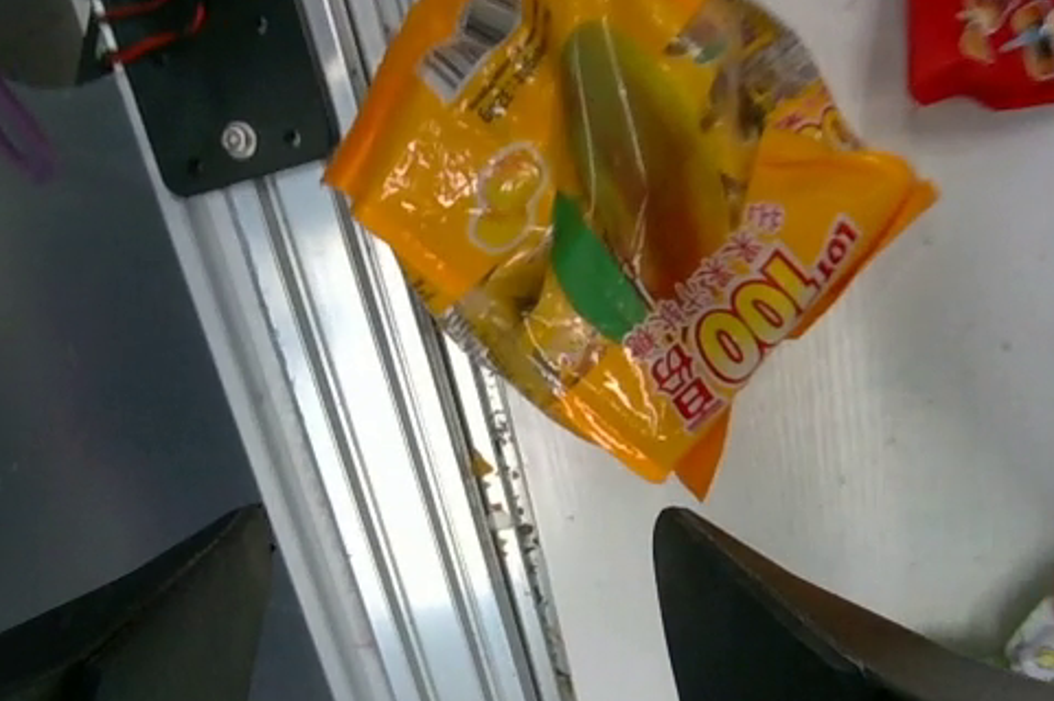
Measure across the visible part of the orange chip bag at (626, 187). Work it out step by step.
Real size ≈ 15.0 cm
Endpoints: (421, 1), (787, 334)
Size in the image = √((787 − 421)² + (334 − 1)²) = 495 px
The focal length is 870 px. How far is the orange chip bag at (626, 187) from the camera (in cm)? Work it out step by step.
Depth = focal length × real size ÷ size in the image = 870 × 15.0 ÷ 495 = 26.4 cm
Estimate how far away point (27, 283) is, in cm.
36.5
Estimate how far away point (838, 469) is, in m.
0.339
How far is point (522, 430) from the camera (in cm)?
35.3
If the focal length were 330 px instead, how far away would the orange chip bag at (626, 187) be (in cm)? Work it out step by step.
Depth = focal length × real size ÷ size in the image = 330 × 15.0 ÷ 495 = 10.0 cm
